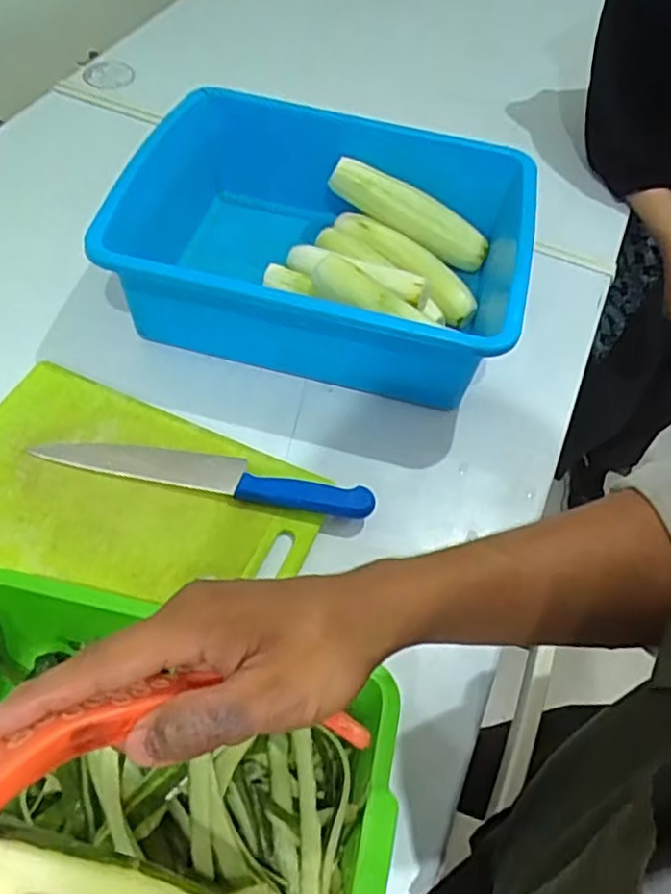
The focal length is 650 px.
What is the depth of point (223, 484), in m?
0.582
